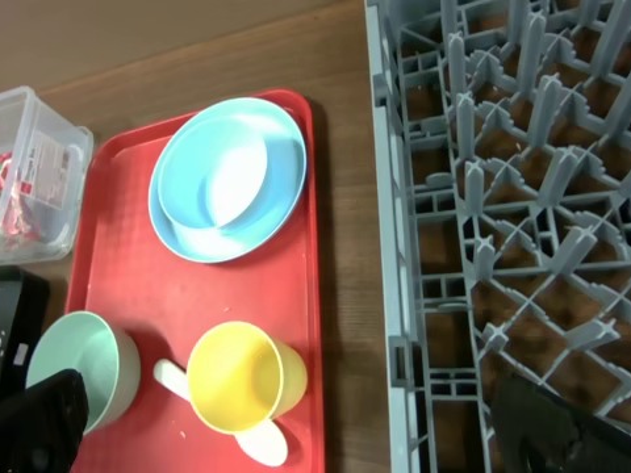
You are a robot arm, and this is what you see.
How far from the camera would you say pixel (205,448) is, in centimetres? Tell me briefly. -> 37.2 cm, roughly.
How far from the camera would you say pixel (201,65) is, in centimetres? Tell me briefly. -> 52.8 cm, roughly.
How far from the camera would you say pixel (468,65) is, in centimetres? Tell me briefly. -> 37.4 cm, roughly.
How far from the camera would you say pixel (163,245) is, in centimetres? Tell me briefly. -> 45.9 cm, roughly.
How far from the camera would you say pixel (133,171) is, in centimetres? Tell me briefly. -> 50.9 cm, roughly.
